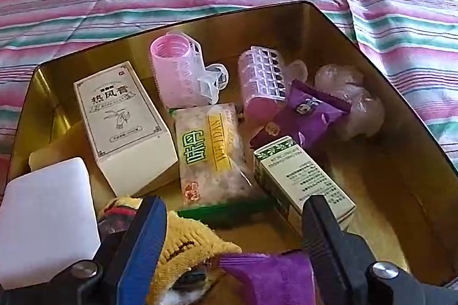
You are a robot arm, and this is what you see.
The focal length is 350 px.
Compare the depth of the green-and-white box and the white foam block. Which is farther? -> The green-and-white box
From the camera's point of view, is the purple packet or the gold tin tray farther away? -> The gold tin tray
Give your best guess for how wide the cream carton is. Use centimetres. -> 5 cm
